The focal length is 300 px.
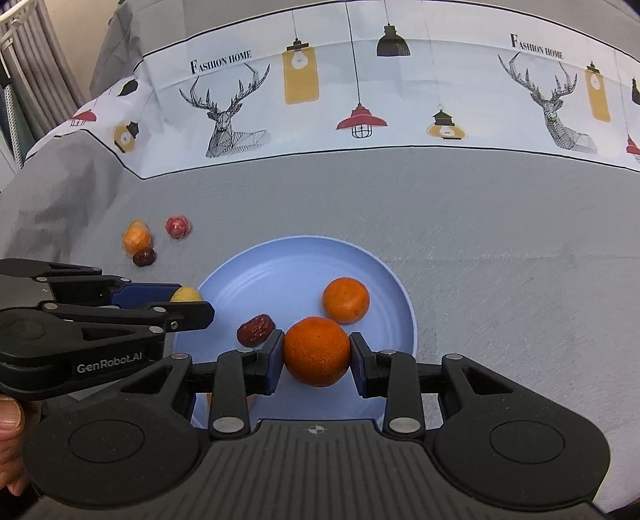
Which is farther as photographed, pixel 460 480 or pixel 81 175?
pixel 81 175

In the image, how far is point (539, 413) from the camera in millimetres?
51

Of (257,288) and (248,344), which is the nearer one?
(248,344)

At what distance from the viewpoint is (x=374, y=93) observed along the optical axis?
439 millimetres

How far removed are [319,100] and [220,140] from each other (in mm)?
192

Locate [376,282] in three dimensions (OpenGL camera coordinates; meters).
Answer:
(0.051, -0.012, -0.254)

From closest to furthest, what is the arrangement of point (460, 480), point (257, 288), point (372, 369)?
point (460, 480) → point (372, 369) → point (257, 288)

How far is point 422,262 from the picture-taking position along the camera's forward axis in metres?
0.277

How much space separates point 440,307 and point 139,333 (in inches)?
8.94

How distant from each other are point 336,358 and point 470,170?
1.130 ft

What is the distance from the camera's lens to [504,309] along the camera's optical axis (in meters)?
0.229

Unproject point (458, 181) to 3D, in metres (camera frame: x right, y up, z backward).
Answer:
(0.178, 0.110, -0.340)

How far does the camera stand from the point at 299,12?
1.291 feet

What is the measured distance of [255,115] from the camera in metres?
0.486

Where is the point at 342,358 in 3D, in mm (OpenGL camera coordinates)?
(11, -40, -129)

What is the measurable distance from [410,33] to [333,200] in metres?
0.354

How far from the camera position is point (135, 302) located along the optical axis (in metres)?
0.178

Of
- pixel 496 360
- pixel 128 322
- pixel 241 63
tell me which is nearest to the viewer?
pixel 128 322

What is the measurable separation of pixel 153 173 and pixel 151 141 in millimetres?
98

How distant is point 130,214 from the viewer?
1.392 ft

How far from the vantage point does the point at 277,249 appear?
290 mm

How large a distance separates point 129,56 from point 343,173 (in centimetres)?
60.6

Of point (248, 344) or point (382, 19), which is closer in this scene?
point (248, 344)
